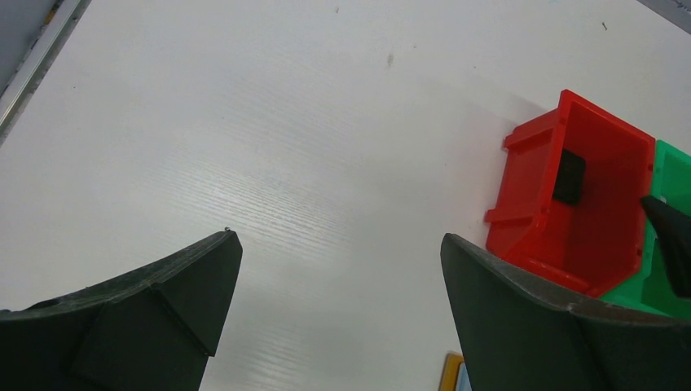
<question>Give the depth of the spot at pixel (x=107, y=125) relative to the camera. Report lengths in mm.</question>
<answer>It's roughly 288 millimetres from the lens.</answer>
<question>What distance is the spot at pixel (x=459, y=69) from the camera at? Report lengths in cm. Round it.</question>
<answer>It's roughly 39 centimetres from the lens.</answer>
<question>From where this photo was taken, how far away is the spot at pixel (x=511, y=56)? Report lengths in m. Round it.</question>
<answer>Looks like 0.42 metres.</answer>
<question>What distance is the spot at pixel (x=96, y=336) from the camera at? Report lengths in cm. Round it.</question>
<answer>Roughly 7 centimetres.</answer>
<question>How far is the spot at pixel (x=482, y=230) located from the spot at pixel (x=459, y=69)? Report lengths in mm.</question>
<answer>It comes to 179 millimetres.</answer>
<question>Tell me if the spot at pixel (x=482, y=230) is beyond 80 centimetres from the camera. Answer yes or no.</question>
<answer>No.</answer>
